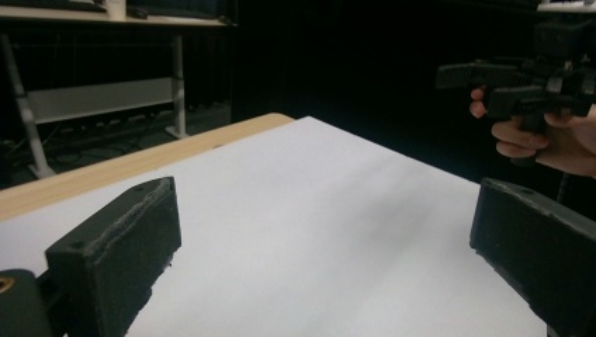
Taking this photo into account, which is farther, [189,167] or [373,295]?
[189,167]

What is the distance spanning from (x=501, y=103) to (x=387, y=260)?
208mm

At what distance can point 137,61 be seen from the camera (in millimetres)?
1851

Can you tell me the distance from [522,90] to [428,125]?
74.5 cm

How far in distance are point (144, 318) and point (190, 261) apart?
6.8 cm

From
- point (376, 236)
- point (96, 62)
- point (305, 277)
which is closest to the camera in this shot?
point (305, 277)

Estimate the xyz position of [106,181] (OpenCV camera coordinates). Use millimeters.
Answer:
(-275, 20, 436)

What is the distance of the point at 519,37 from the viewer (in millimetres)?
771

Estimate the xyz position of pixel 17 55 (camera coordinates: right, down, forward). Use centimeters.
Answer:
(-134.1, -54.0, 145.4)

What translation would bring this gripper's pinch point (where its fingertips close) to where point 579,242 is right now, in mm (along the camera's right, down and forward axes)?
(50, 9, -48)

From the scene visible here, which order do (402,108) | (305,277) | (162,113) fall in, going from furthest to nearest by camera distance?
1. (162,113)
2. (402,108)
3. (305,277)

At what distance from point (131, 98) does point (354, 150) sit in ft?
5.173

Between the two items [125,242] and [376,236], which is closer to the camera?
[125,242]

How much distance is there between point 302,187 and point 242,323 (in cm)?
23.8

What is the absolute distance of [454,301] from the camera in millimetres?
325

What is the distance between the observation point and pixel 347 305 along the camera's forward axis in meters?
0.301

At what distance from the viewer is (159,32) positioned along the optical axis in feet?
3.686

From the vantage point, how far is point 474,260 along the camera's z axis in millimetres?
386

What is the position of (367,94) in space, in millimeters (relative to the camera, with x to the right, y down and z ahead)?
(255, -263, 1094)

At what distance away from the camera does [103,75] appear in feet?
5.818

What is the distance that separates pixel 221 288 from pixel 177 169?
0.229 m

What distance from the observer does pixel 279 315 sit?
0.279 meters

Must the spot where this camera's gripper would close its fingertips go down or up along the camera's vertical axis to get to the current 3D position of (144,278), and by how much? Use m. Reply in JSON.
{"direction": "down", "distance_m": 0.020}

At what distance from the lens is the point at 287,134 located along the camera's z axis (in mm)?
636

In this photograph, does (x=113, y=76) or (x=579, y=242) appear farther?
(x=113, y=76)

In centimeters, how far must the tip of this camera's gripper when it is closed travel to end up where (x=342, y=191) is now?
37.2

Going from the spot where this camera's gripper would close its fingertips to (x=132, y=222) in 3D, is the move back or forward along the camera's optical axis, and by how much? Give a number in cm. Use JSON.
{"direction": "back", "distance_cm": 4.4}
